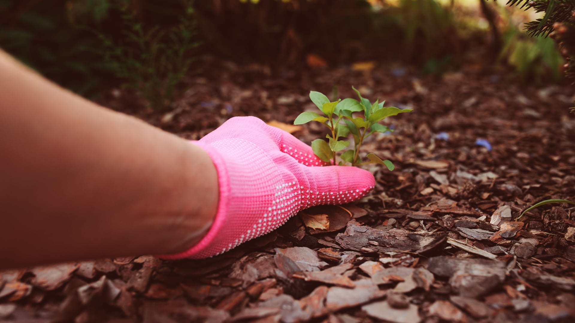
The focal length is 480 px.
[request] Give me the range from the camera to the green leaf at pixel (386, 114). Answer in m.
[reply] The green leaf at pixel (386, 114) sits about 0.380 m away.
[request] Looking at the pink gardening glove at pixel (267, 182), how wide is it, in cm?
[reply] 8.7 cm, roughly.
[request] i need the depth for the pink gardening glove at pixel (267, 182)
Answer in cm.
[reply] About 35.9 cm from the camera.
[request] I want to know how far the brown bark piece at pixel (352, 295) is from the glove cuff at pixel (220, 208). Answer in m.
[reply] Just about 0.104 m.
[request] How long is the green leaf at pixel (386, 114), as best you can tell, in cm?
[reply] 3.6 cm or so.
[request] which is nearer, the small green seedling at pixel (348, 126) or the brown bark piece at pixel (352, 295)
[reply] The closer one is the brown bark piece.
